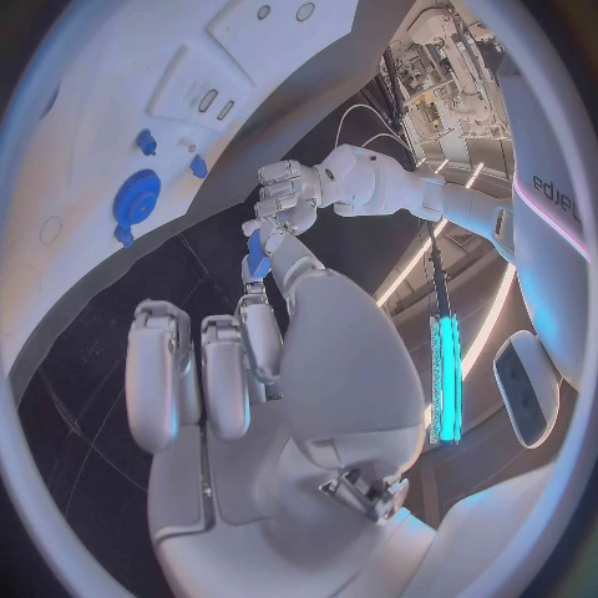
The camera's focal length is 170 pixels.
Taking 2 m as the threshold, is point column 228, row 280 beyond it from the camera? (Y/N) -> N.
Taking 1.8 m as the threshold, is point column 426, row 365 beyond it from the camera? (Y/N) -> Y.
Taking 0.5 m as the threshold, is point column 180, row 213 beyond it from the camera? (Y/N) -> N.
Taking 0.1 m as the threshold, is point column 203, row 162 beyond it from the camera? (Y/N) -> Y.
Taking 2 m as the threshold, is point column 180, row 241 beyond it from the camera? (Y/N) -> N.
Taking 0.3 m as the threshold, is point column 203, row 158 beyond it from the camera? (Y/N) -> N.
